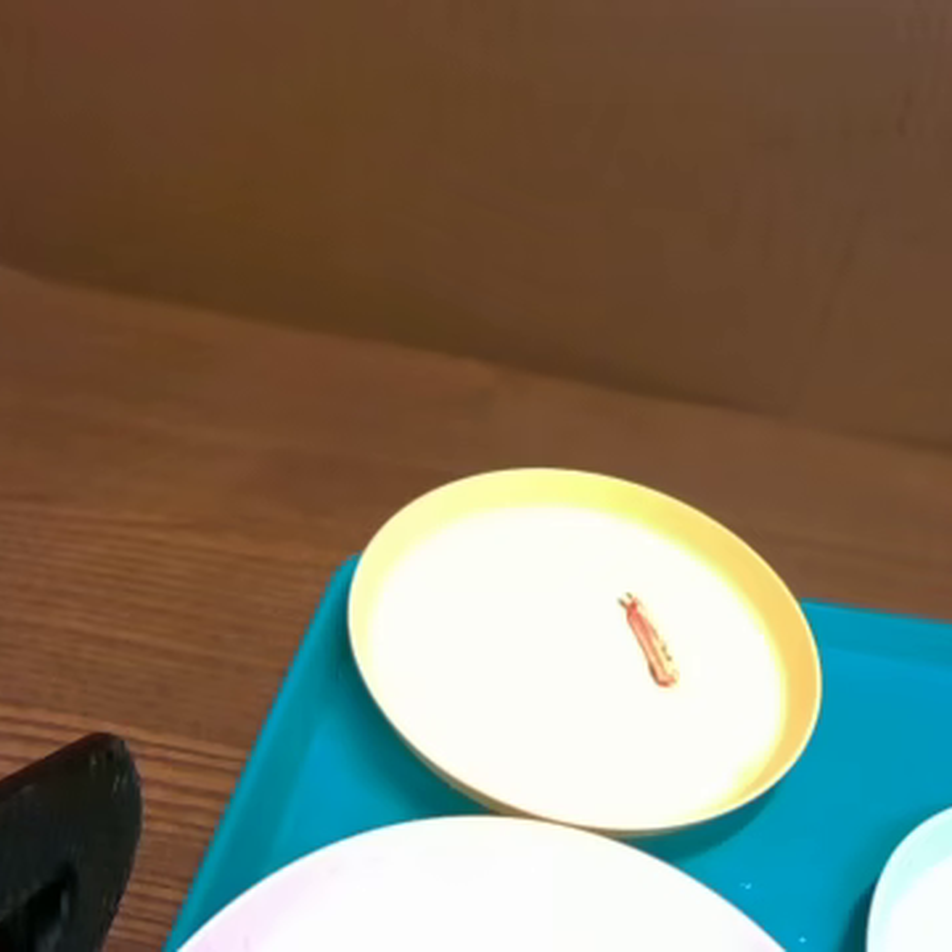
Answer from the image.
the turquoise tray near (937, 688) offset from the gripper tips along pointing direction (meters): 0.230
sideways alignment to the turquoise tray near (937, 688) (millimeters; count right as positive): +170
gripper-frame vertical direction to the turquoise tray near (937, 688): down
